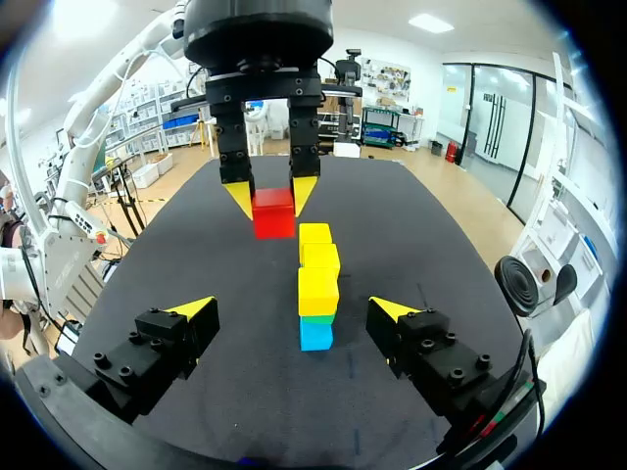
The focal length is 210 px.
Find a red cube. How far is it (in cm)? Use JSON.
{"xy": [272, 205], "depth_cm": 15.3}
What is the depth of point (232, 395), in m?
0.144
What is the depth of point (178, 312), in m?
0.075
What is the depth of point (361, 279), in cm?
26.6
